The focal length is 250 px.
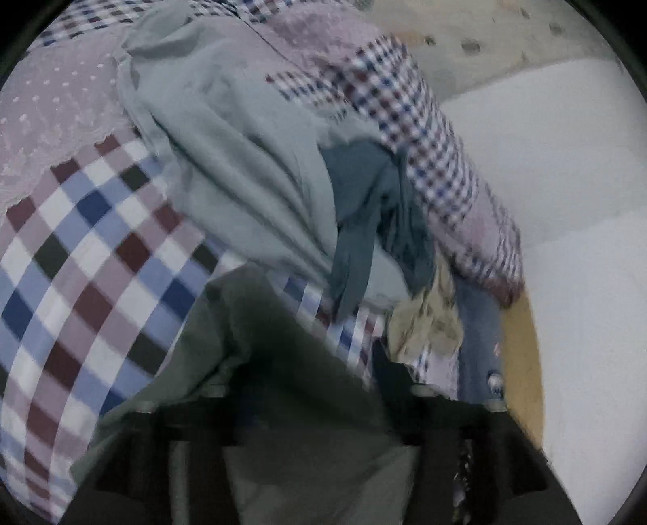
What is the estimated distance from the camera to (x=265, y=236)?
236 millimetres

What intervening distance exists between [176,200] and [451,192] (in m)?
0.80

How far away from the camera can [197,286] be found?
0.588 feet

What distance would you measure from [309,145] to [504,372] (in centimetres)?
116.0

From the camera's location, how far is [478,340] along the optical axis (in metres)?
0.85

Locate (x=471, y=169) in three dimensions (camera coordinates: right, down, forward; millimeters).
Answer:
(591, -431, 759)

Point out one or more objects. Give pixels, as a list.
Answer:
- bed [77, 258]

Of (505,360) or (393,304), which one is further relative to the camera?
(505,360)

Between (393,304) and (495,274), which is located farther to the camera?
(495,274)

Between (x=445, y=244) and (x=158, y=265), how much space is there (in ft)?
3.05

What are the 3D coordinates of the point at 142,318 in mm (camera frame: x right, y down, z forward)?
(-121, 25, 138)

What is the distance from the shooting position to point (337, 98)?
0.52 m

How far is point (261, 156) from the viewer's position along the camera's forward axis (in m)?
0.22

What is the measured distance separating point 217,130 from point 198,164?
3.9 cm

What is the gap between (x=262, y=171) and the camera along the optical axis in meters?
0.22

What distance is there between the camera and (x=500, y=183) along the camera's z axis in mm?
995

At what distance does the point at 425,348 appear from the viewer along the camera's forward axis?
1.871ft

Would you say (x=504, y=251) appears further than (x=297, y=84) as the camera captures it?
Yes
